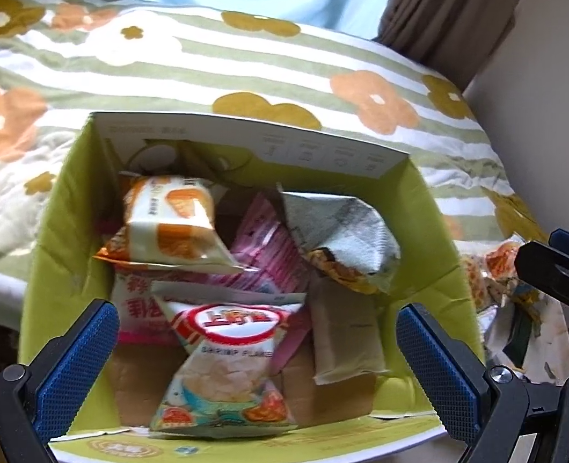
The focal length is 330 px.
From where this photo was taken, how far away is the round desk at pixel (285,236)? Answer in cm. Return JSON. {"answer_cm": null}
Locate a beige packet and estimate the distance from the camera (cm). Return JSON. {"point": [347, 338], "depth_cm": 28.0}
